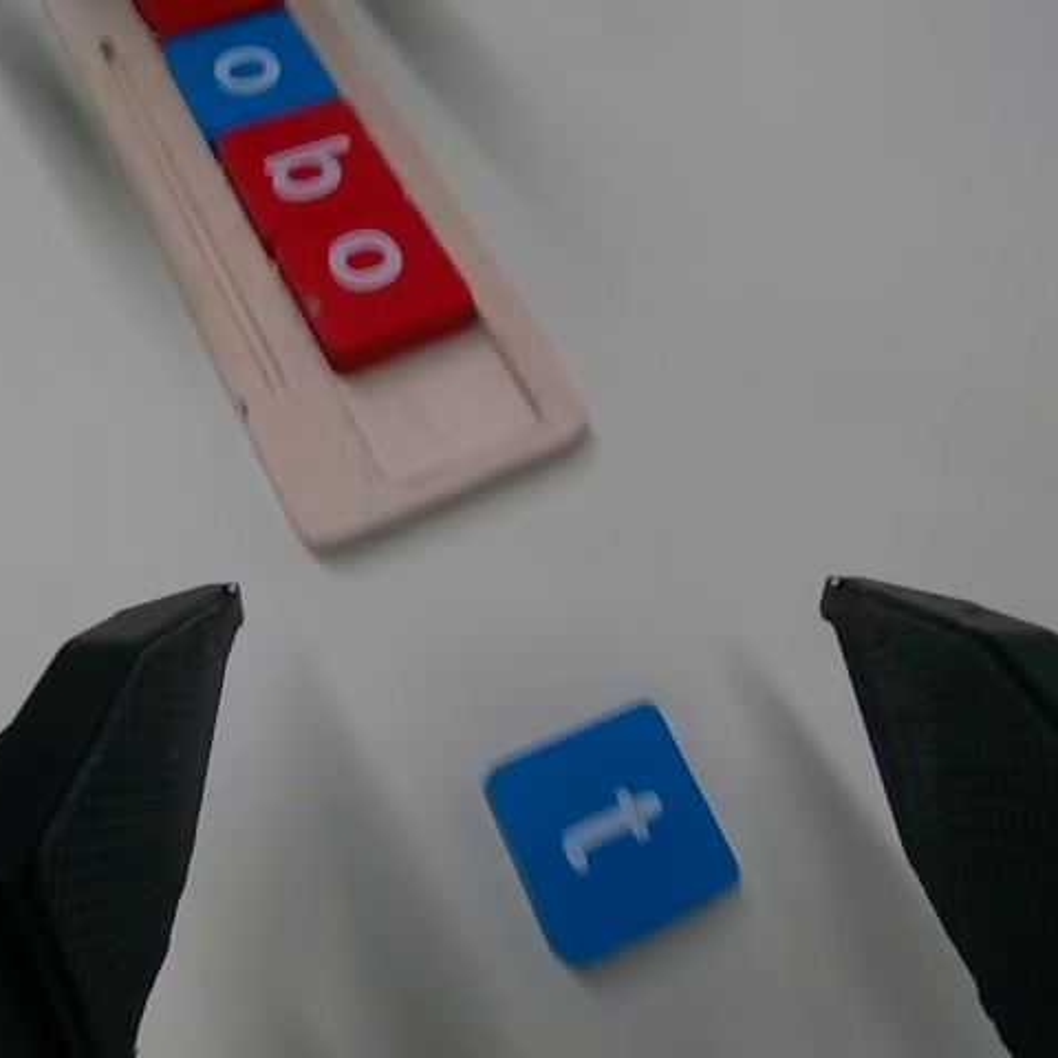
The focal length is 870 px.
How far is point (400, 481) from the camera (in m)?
0.16
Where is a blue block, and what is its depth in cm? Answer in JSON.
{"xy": [616, 838], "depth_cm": 14.1}
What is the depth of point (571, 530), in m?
0.17
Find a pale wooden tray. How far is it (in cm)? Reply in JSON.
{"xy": [384, 441], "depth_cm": 16.7}
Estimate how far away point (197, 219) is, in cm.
18.2
